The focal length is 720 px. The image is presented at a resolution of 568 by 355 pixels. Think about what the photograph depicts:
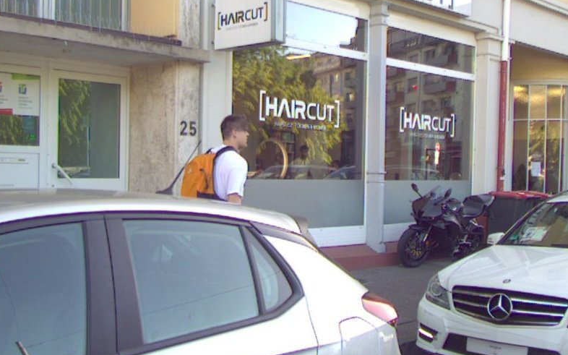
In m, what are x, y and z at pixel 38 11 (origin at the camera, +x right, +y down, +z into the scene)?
(-2.56, -1.66, 7.26)

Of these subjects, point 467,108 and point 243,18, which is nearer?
point 243,18

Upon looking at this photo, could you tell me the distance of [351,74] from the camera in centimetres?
1035

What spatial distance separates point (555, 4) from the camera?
1395 cm

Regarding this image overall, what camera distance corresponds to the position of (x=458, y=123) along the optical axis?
12.5 meters

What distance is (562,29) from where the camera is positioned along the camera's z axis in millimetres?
14237

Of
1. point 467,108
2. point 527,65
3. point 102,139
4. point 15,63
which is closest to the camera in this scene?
point 15,63

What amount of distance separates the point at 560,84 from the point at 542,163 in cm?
275

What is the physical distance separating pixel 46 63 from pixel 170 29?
136 cm

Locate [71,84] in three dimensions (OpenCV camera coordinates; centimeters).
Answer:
(-279, -117, 919)

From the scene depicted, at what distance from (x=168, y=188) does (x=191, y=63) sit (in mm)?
5052

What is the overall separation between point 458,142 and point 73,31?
773 cm

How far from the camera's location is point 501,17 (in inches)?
497

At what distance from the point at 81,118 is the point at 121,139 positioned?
4.29 ft

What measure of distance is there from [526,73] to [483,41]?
4.00m

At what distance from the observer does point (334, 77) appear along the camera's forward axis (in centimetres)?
1050

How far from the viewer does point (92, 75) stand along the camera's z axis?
7.84 meters

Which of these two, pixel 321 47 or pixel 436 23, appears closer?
pixel 321 47

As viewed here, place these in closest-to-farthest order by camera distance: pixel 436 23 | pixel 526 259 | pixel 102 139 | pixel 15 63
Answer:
pixel 526 259, pixel 15 63, pixel 102 139, pixel 436 23

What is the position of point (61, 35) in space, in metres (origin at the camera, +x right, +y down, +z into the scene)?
(-2.04, -1.25, 6.37)

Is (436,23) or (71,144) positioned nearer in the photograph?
(71,144)

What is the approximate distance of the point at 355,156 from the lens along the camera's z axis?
10.4 meters

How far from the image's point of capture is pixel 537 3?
13506mm
